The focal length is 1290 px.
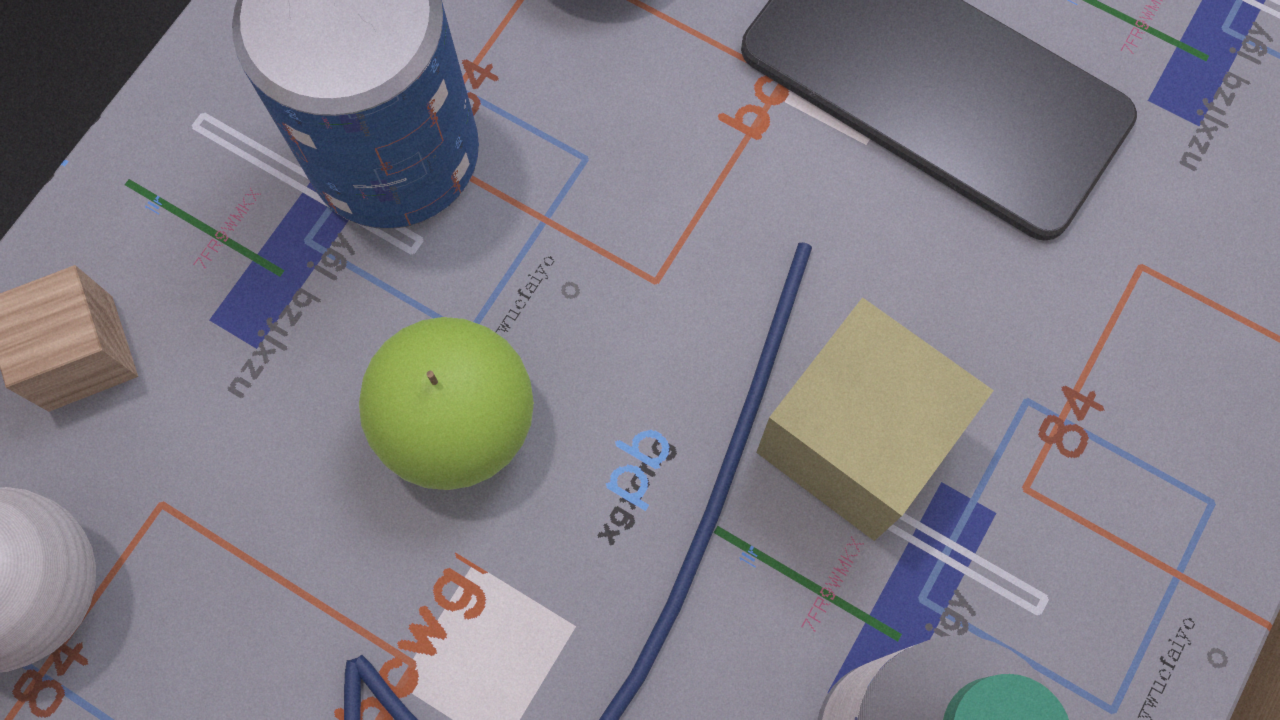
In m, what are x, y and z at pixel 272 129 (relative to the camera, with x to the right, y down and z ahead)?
(-0.159, -0.100, 0.558)

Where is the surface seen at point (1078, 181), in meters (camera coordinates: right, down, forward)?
(0.184, -0.075, 0.540)

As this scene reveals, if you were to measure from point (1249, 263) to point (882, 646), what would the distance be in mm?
225

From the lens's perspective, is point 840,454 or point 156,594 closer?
point 840,454

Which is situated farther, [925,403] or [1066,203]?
[1066,203]

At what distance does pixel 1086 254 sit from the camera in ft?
1.77

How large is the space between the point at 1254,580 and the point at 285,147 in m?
0.43

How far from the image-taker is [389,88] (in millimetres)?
443

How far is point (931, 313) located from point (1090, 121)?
4.32 inches

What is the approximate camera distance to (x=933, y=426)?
0.46 meters

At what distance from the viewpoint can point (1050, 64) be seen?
0.56 metres

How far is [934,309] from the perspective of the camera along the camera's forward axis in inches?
20.99

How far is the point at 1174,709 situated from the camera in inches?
19.17

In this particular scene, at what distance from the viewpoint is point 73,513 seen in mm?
511

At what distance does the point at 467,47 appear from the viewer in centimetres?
56.9

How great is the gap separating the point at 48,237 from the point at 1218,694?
504 millimetres

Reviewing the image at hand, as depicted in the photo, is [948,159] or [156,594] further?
[948,159]
